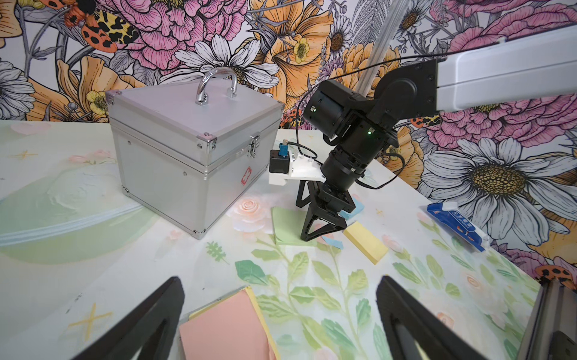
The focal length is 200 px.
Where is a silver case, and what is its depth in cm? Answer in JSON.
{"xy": [183, 178], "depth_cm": 26.2}
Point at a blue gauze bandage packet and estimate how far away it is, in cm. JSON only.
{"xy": [445, 213], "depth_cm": 54.4}
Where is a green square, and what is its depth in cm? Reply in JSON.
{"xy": [287, 219], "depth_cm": 39.5}
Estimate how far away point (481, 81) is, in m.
0.214
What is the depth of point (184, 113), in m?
0.263
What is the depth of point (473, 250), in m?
0.492
